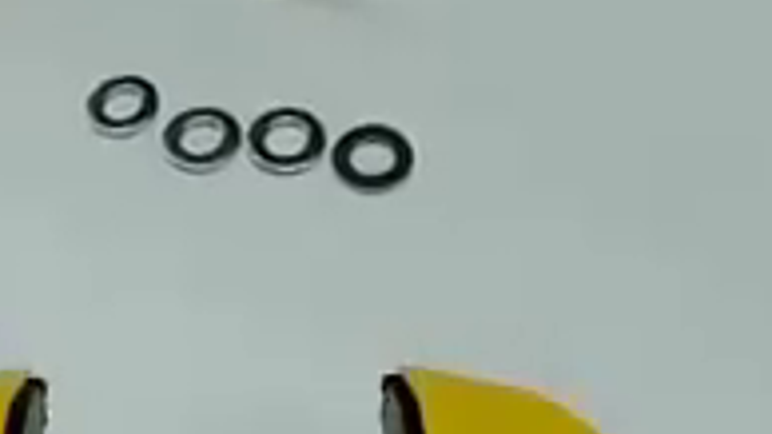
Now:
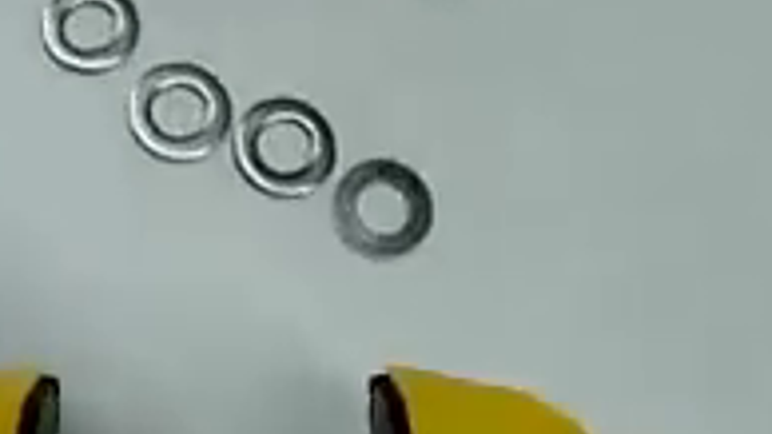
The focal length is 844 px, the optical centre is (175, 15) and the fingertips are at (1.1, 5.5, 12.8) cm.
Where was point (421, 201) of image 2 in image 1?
[402, 147]
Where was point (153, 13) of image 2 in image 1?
[166, 85]
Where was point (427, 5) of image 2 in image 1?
[379, 28]
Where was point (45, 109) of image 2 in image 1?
[96, 165]
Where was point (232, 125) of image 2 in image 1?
[242, 138]
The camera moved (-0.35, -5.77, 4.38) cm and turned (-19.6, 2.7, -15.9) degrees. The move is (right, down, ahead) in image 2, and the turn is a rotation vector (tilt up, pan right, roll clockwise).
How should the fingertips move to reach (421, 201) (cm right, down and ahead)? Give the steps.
Same point in image 1: (402, 147)
Lens distortion: small
Corrected for the turn = (402, 147) rotated by (19.6, -2.7, 15.9) degrees = (355, -89)
Disparity in y = -89 − 201 = -290 px
Pixels from centre = -89 − 15 = -104 px
Depth = (focal length × move down − pixels from centre × move ahead) / disparity = (844 × (-5.77) − (-104) × 4.38) / (-290) = (-4869.88 − (-455.52)) / (-290) = -4414.36 / (-290) = 15.2 cm
Right of the camera ≈ 4.7 cm
Down from the camera ≈ 3.5 cm
From the fingertips = (right, down, depth) − fingertips = (4.7, 3.5, 15.2) − (1.1, 5.5, 12.8) = (3.6, -2.0, 2.4) cm
Is that point where the fingertips would close? no
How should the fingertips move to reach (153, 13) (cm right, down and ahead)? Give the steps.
Same point in image 1: (166, 85)
Lens distortion: small
Corrected for the turn = (166, 85) rotated by (19.6, -2.7, 15.9) degrees = (147, -216)
Disparity in y = -216 − 13 = -229 px
Pixels from centre = -216 − 15 = -231 px
Depth = (focal length × move down − pixels from centre × move ahead) / disparity = (844 × (-5.77) − (-231) × 4.38) / (-229) = (-4869.88 − (-1011.78)) / (-229) = -3858.1 / (-229) = 16.8 cm
Right of the camera = (x − centre x) × depth / focal length = (153 − 175) × 16.8 / 844 = -0.4 cm
Down from the camera = (y − centre y) × depth / focal length = (13 − 15) × 16.8 / 844 = 0.0 cm
From the fingertips = (right, down, depth) − fingertips = (-0.4, 0.0, 16.8) − (1.1, 5.5, 12.8) = (-1.5, -5.5, 4.0) cm
Is that point where the fingertips would close? no
